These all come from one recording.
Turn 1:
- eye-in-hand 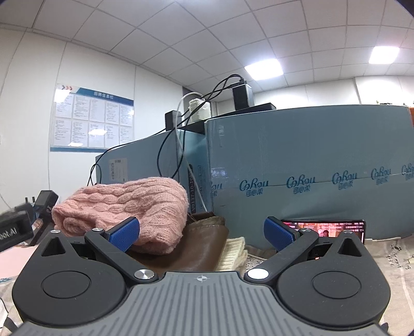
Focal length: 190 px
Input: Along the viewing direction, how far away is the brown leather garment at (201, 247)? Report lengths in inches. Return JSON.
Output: {"estimate_in": 9.6}
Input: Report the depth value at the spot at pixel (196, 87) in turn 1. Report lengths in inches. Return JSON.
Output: {"estimate_in": 139.6}
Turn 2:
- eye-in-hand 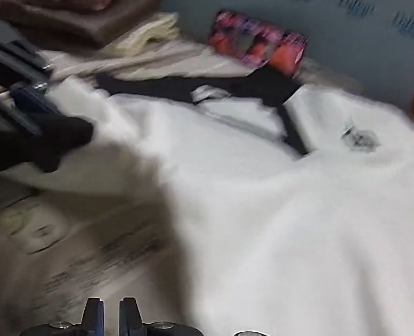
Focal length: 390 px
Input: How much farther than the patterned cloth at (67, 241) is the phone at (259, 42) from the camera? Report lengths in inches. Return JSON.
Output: {"estimate_in": 15.5}
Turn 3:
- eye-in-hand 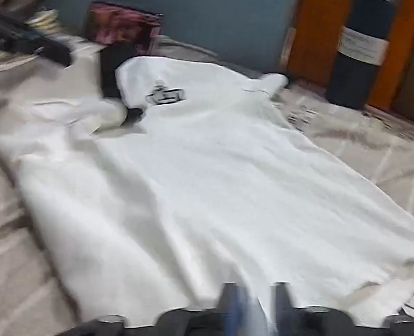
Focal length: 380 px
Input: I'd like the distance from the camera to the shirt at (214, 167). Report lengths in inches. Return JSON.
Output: {"estimate_in": 11.9}
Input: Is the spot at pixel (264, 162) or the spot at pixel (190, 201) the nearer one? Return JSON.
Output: {"estimate": "spot at pixel (190, 201)"}
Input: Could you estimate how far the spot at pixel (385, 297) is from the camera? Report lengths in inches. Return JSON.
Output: {"estimate_in": 8.1}
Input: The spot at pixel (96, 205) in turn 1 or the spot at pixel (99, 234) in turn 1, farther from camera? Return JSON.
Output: {"estimate": "spot at pixel (96, 205) in turn 1"}
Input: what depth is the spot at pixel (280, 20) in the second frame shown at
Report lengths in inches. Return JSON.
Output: {"estimate_in": 23.7}
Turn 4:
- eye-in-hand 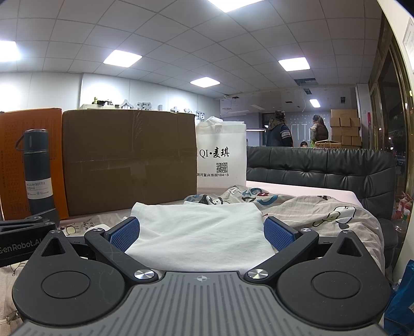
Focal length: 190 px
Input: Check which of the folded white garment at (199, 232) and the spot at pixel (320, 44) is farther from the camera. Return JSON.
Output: {"estimate": "spot at pixel (320, 44)"}
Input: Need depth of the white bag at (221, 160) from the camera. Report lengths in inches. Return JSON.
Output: {"estimate_in": 28.9}
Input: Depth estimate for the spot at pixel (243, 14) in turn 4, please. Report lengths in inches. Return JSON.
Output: {"estimate_in": 69.5}
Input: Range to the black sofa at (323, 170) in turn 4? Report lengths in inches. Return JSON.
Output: {"estimate_in": 52.8}
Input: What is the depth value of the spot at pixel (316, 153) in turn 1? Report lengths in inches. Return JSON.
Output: {"estimate_in": 11.2}
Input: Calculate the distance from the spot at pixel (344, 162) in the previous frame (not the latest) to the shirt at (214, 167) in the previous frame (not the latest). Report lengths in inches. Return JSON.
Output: {"estimate_in": 5.6}
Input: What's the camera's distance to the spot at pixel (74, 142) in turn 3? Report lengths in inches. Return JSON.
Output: {"estimate_in": 11.7}
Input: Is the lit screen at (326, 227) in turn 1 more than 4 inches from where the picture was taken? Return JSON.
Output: {"estimate": true}
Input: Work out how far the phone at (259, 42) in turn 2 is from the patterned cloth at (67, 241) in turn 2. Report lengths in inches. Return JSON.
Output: {"estimate_in": 19.1}
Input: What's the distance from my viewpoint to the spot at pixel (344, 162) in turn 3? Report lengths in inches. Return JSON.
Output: {"estimate_in": 14.3}
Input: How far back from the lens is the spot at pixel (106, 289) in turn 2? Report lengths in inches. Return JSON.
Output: {"estimate_in": 7.3}
